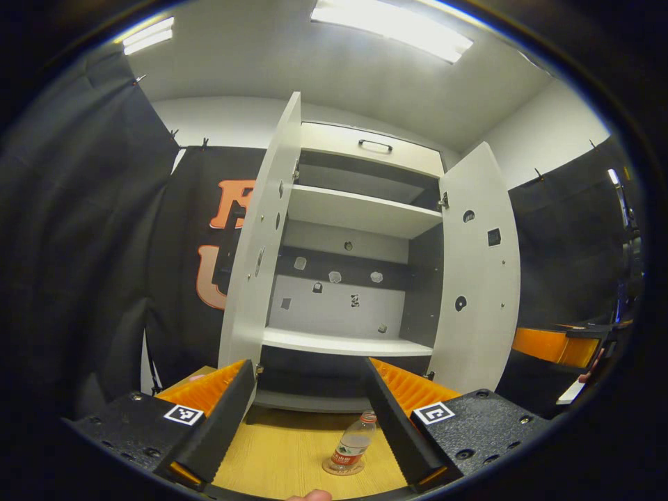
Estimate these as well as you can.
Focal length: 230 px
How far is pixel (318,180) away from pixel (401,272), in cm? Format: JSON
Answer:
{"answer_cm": 51}
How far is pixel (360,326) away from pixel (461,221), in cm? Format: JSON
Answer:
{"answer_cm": 54}
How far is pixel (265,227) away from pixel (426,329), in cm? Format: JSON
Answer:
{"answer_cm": 58}
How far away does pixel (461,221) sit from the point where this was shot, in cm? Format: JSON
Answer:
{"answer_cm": 54}
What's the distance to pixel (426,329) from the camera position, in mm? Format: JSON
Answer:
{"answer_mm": 609}
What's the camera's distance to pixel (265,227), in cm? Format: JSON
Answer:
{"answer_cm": 35}
